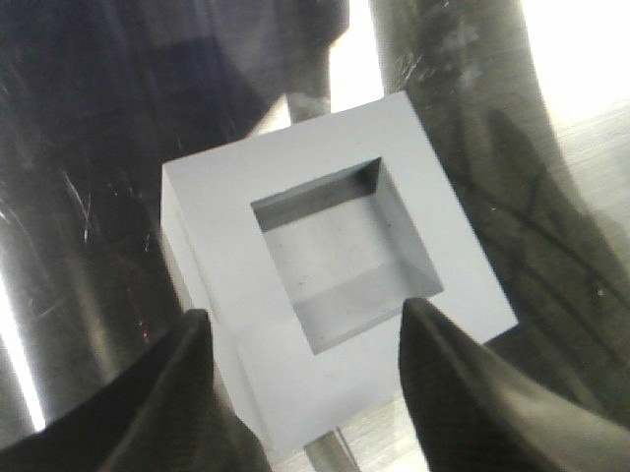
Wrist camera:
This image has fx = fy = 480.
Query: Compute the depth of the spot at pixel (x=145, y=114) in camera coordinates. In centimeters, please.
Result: 23.7 cm
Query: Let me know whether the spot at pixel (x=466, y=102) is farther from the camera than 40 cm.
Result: No
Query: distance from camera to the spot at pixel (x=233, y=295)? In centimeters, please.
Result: 14.9 cm
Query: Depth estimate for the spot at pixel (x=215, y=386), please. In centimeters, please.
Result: 20.4 cm
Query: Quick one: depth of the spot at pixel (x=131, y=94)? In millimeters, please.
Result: 238 mm
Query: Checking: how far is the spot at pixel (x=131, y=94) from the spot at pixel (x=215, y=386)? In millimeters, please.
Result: 144 mm
